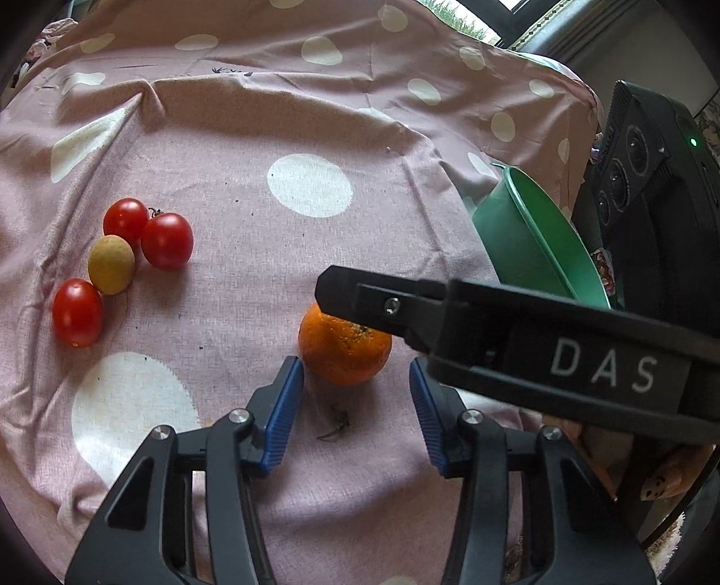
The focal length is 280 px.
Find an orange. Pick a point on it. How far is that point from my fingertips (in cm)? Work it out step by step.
Where the fingertips would meet: pixel (360, 366), depth ≈ 13.1 cm
Orange: pixel (346, 352), depth ≈ 10.9 cm
Ahead = object depth − fingertip depth = 10.9 − 13.1 = -2.2 cm
Right of the fingertips ≈ -0.6 cm
Down from the fingertips ≈ -1.1 cm
Distance = √(ahead² + right² + down²) = √((-2.2)² + (-0.6)² + (-1.1)²) = 2.5 cm
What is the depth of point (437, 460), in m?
0.073
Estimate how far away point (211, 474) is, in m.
0.051
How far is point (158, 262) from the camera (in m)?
0.105
